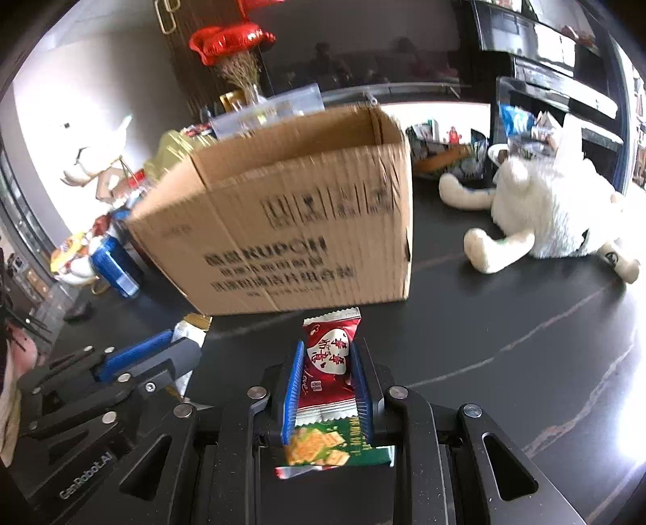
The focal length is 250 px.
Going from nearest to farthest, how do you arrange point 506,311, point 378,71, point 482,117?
point 506,311 < point 482,117 < point 378,71

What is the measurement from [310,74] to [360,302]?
1508mm

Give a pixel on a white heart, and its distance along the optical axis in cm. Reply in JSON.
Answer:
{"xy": [329, 355], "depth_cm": 11.4}

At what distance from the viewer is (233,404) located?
7.0 centimetres

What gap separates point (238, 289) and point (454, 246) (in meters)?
0.243

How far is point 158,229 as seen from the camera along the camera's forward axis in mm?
166

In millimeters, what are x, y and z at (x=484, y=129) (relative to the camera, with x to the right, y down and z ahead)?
(891, -839, 1007)

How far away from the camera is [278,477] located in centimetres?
14.6

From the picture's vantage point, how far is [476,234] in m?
0.215

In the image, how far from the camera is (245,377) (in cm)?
21.4

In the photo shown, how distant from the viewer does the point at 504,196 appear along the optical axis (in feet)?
0.767

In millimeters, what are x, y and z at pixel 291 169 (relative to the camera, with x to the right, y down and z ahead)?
(-20, -62, 131)

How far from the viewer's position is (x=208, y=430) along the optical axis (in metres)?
0.062

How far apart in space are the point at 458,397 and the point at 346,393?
0.119 meters

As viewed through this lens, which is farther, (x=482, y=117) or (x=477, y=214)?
(x=482, y=117)

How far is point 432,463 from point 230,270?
199 mm

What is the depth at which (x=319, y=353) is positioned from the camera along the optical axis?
117mm

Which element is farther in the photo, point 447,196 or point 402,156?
point 447,196

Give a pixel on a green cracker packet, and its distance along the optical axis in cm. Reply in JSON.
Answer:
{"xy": [334, 444], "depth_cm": 14.5}
